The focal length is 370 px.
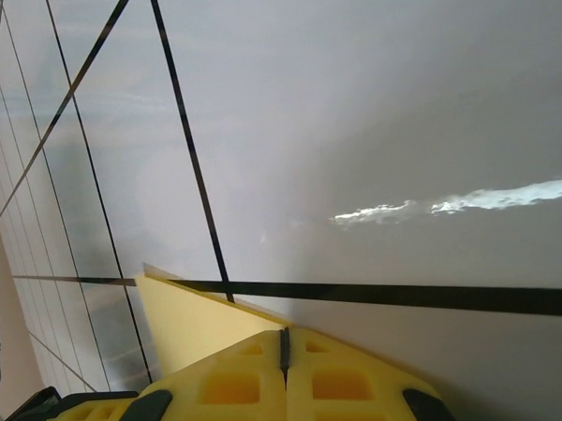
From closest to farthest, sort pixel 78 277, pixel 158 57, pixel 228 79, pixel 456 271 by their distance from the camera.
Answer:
pixel 456 271
pixel 228 79
pixel 158 57
pixel 78 277

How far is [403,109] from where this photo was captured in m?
0.061

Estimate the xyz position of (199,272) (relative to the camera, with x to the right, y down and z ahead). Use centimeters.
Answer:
(-2.8, 2.1, 12.5)

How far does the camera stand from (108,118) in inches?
6.15

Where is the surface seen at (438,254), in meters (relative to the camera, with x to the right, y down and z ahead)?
(0.026, 0.007, 0.062)

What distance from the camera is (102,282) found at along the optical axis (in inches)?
8.60

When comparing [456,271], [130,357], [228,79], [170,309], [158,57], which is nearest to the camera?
[456,271]

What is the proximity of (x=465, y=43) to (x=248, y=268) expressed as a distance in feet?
0.242

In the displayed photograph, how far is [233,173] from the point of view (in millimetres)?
99

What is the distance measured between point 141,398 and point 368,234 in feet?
0.164

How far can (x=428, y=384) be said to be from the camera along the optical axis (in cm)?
6.3

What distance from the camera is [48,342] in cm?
47.7

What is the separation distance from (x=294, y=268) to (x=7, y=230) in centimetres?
63.3

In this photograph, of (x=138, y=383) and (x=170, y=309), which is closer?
(x=170, y=309)

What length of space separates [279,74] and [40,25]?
0.191 meters

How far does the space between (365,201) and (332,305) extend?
0.087ft

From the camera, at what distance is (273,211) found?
91 millimetres

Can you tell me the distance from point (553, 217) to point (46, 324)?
0.538 meters

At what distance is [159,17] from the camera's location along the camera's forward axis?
0.362 feet

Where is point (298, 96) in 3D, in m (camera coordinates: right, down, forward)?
(0.004, -0.024, 0.077)

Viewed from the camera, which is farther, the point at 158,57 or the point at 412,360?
the point at 158,57

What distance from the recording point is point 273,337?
84mm

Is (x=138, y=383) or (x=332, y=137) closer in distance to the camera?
(x=332, y=137)
